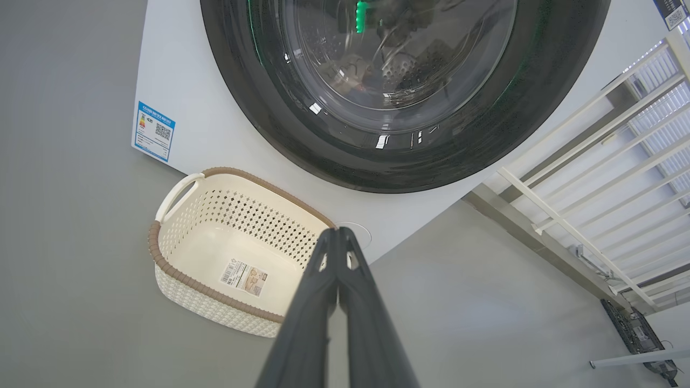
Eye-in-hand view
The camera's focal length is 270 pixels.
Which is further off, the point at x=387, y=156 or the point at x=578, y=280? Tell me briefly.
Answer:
The point at x=578, y=280 is deeper.
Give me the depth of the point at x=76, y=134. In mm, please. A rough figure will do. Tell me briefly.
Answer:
About 452 mm.
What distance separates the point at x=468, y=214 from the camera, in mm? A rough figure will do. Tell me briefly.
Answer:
It's about 1267 mm away.
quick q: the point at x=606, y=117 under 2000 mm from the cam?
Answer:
yes
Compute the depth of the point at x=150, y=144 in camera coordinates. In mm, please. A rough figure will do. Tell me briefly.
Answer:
Close to 471 mm.
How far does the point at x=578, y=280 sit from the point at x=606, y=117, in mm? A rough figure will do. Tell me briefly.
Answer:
Looks like 1036 mm.
